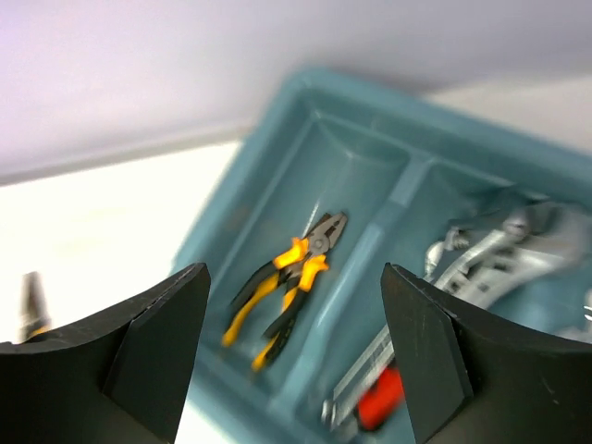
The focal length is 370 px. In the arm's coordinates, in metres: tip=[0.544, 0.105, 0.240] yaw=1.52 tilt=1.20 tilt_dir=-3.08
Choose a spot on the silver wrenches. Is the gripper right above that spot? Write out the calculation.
Silver wrenches: pixel (499, 254)
Spot straight below the gripper: (356, 309)
Offset right in the picture: about 0.115 m
Offset up in the picture: about 0.037 m
Picture right, in the arm's axes = (cos(yaw), sin(yaw)) = (cos(1.52), sin(1.52)) = (0.051, 0.999)
Picture up, in the arm's axes = (-sin(yaw), cos(yaw)) = (-0.999, 0.051)
Move = offset right * picture right + offset up * picture up = 0.115 * (0.051, 0.999) + 0.037 * (-0.999, 0.051) = (-0.031, 0.117) m
New position = tip + move = (0.544, 0.105) + (-0.031, 0.117) = (0.513, 0.222) m
Distance to move = sqrt((-0.031)^2 + 0.117^2) = 0.121 m
Lined up (within 0.02 m)? 0.121 >= 0.02, so no
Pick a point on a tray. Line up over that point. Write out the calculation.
Tray: pixel (370, 92)
Spot straight below the gripper: (356, 309)
Offset right in the picture: about 0.030 m
Offset up in the picture: about 0.180 m
Picture right, in the arm's axes = (cos(yaw), sin(yaw)) = (cos(1.52), sin(1.52)) = (0.051, 0.999)
Picture up, in the arm's axes = (-sin(yaw), cos(yaw)) = (-0.999, 0.051)
Move = offset right * picture right + offset up * picture up = 0.030 * (0.051, 0.999) + 0.180 * (-0.999, 0.051) = (-0.178, 0.039) m
New position = tip + move = (0.544, 0.105) + (-0.178, 0.039) = (0.366, 0.144) m
Distance to move = sqrt((-0.178)^2 + 0.039^2) = 0.182 m
Lined up already (within 0.02 m)? 0.182 >= 0.02, so no
